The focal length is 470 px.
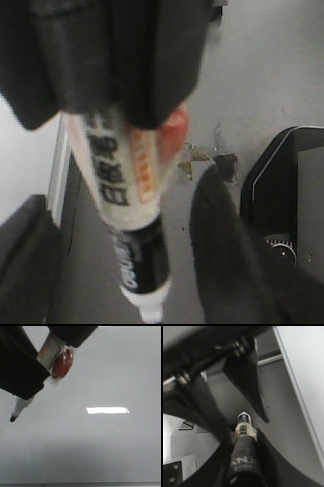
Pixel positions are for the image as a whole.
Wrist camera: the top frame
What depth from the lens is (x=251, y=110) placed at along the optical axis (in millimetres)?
1083

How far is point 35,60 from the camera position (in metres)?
0.074

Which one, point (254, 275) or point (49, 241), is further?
point (49, 241)

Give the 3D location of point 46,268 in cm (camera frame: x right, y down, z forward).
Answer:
(-2.6, 2.4, 10.6)

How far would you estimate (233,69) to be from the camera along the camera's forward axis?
1.109 metres

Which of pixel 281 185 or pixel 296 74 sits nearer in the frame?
pixel 281 185

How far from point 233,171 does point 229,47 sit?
30.1cm

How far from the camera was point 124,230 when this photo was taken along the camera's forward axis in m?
0.105

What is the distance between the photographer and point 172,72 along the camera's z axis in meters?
0.073

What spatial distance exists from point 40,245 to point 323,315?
0.183 feet

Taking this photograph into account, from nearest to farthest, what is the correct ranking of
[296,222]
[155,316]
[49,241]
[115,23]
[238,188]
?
[115,23]
[49,241]
[155,316]
[296,222]
[238,188]

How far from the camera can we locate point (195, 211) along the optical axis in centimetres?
11.6

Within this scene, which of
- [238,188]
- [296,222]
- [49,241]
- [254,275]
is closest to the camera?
[254,275]

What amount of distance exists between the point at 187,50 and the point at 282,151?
35.31 inches

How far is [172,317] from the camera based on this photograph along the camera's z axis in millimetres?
997

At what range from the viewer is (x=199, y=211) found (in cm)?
11.5

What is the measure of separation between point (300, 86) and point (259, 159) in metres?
0.203

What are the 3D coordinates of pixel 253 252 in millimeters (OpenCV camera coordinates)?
(17, 17, 94)

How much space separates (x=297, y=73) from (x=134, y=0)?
109.8cm

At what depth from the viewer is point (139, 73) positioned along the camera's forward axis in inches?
2.68

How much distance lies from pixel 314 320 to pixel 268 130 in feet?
3.363

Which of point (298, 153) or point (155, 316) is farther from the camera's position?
point (298, 153)

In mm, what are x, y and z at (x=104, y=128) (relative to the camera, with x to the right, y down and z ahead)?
(-10, -6, 80)
